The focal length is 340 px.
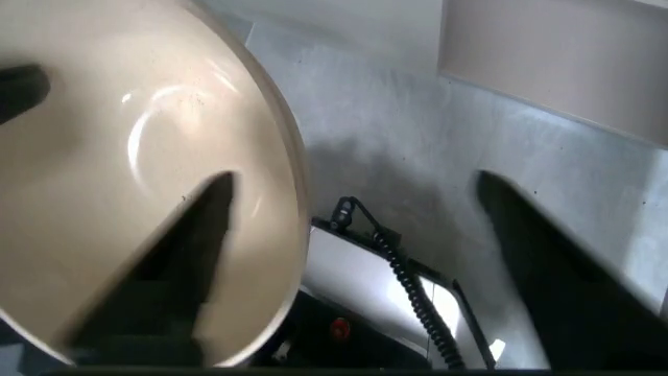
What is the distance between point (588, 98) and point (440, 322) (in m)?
0.39

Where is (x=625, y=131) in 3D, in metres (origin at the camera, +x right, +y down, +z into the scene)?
(0.417, -0.078, 0.483)

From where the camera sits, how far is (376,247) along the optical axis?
473 mm

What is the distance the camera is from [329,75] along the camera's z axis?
2.428ft

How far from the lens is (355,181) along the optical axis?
729mm

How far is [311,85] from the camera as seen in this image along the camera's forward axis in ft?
2.47

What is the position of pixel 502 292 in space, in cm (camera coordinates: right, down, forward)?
(32.3, 20.3, 64.7)

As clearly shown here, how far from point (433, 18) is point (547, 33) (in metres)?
0.29

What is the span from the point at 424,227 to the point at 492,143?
20.7cm

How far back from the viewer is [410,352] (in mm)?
461

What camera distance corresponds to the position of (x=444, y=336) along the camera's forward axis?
0.43m

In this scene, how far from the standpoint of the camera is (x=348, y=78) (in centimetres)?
72.9

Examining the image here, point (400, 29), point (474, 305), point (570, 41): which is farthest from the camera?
point (474, 305)

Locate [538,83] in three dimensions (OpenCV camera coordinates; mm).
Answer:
(309, -155, 511)

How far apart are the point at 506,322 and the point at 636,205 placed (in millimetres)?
303

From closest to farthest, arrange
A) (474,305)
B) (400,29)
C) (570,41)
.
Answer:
(400,29), (570,41), (474,305)

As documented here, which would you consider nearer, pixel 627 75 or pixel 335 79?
pixel 627 75

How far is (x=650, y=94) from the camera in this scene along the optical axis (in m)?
0.47

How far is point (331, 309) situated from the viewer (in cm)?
49.3

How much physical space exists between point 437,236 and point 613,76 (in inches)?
14.79

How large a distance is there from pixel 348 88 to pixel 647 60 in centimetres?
48.0

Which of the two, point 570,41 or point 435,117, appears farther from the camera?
point 435,117
